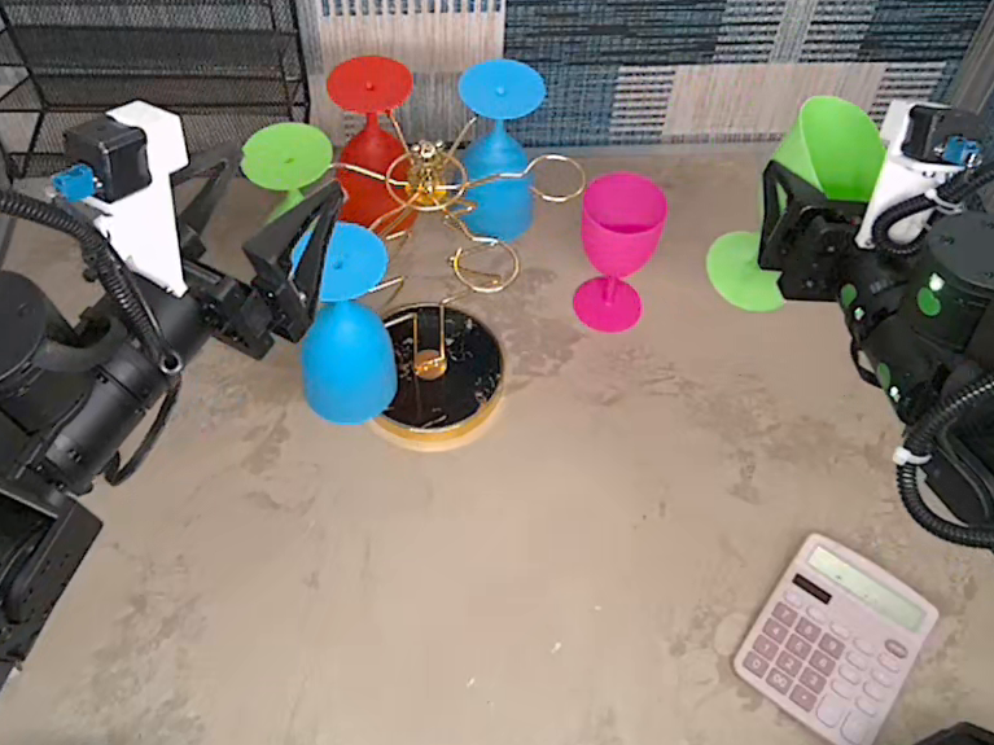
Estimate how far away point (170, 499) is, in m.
0.943
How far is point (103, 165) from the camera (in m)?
0.442
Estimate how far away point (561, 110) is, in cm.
123.2
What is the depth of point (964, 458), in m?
0.511
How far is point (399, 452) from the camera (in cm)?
97.6
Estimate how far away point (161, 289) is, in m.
0.498
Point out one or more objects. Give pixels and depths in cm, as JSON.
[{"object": "pink calculator", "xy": [832, 613], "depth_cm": 85.3}, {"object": "black mesh shelf rack", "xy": [51, 5], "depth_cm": 109.0}]
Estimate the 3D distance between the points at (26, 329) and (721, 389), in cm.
77.1
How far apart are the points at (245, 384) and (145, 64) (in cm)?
40.9
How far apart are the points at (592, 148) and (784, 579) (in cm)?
59.0
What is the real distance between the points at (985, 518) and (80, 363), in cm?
45.5
